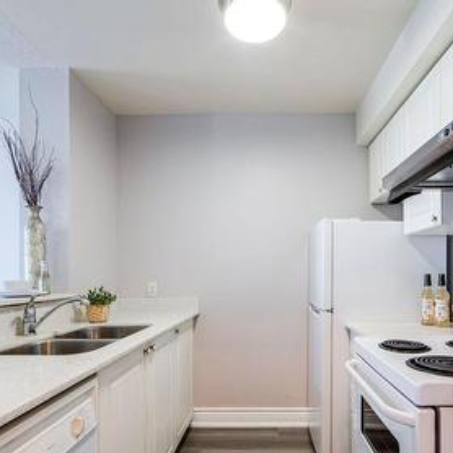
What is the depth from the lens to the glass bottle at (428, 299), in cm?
203.3
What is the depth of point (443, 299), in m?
1.963
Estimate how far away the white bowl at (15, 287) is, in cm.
187.0
